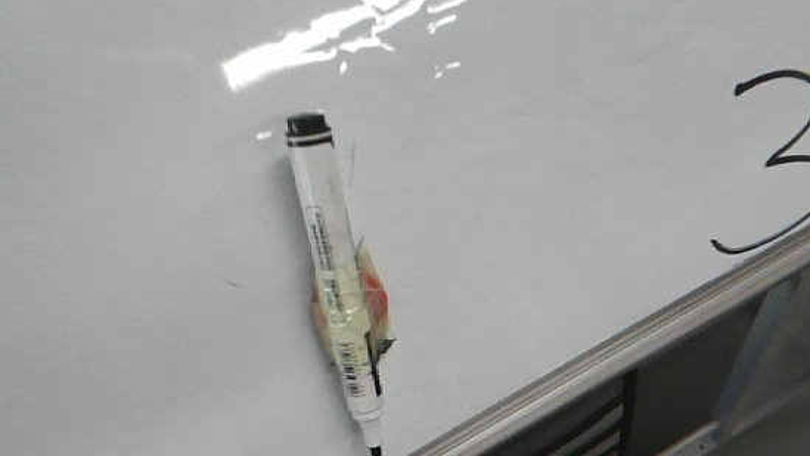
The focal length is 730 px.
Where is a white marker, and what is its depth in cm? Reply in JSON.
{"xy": [310, 139], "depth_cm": 24.0}
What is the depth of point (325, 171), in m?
0.243
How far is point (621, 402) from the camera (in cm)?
49.4
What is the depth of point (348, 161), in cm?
27.2
